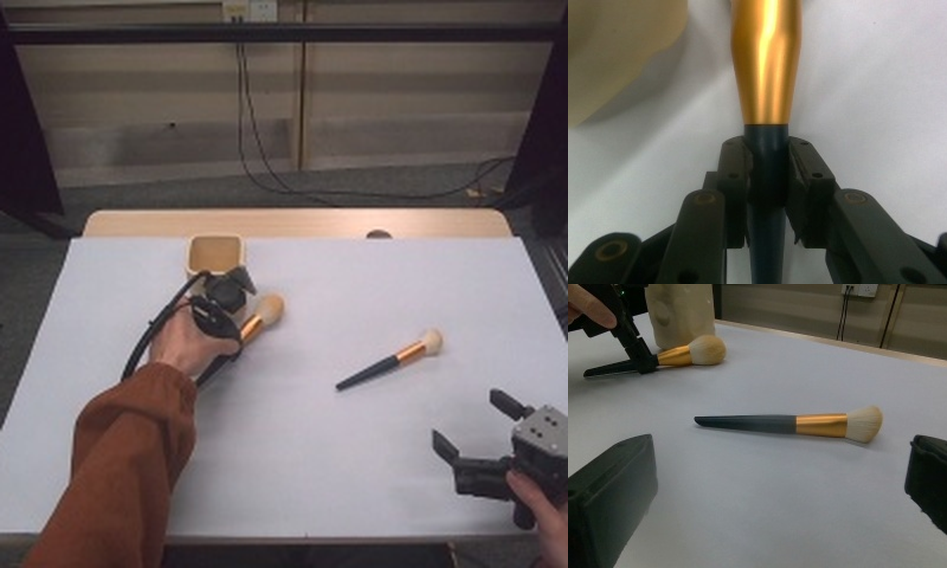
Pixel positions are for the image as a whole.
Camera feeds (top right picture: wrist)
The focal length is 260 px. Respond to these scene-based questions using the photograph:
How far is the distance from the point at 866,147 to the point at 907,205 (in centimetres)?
3.2

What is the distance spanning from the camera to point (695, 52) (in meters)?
0.107

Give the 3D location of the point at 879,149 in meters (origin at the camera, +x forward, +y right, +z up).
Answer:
(0.116, 0.053, -0.003)

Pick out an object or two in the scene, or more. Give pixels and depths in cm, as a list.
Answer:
- gold collar [766,65]: 7.5 cm

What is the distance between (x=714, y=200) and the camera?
64 millimetres

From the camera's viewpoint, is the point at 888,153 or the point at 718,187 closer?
the point at 718,187

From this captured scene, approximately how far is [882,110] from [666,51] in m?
0.096

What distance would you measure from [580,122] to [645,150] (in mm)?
29

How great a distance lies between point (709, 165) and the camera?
10.9 centimetres

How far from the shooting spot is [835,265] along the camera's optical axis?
71mm

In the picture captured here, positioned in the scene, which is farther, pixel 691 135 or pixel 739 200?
pixel 691 135

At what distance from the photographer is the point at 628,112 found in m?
0.105

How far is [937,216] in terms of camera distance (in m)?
0.120

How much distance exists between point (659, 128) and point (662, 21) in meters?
0.044

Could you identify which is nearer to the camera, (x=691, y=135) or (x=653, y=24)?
(x=653, y=24)

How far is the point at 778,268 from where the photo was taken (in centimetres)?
8.7

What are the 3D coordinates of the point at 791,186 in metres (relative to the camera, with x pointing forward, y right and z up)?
(0.079, 0.010, -0.013)

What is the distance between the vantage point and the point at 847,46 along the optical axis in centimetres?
11.3
